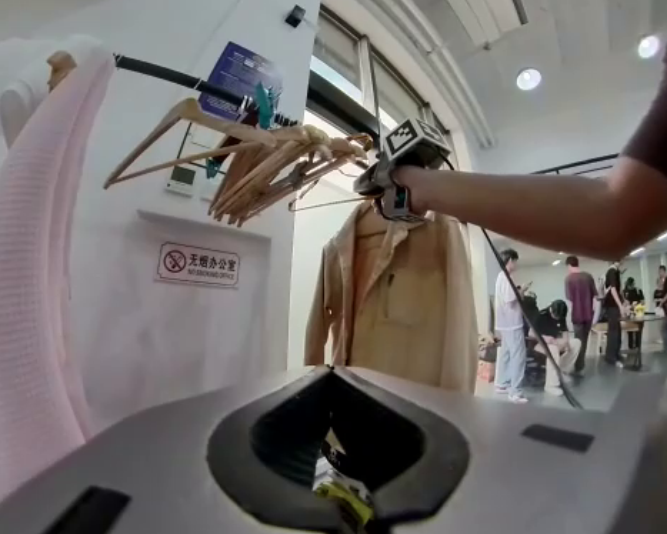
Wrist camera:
<question>If you stretched a string from pixel 356,263 straight to pixel 432,321, how long would it be (mm)?</question>
<answer>281 millimeters</answer>
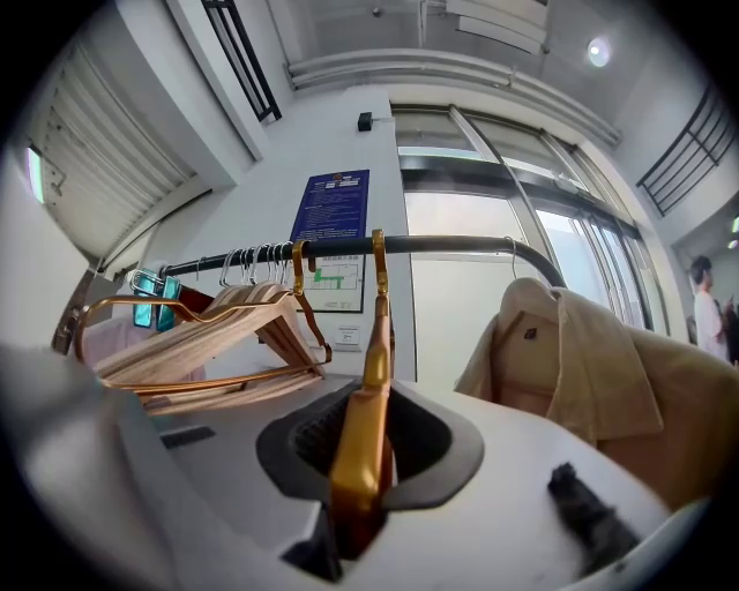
<question>If you stretched a string from pixel 445,324 straight to pixel 229,192, how long would it be (mm)?</question>
<answer>1582 millimeters</answer>
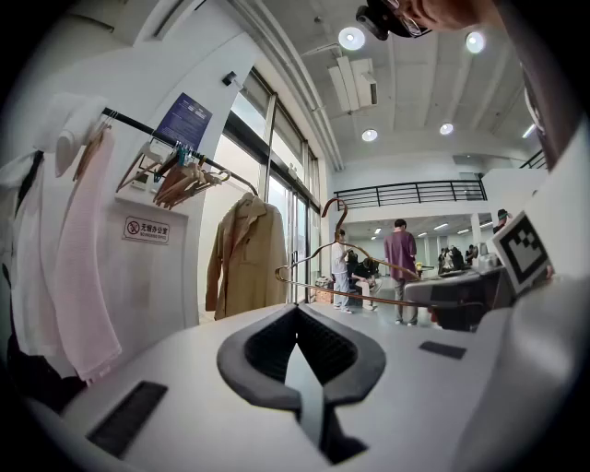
<question>If you stretched a string from pixel 230,289 straight to pixel 393,188, how long would it be (mm)?</question>
<answer>5154 millimeters</answer>
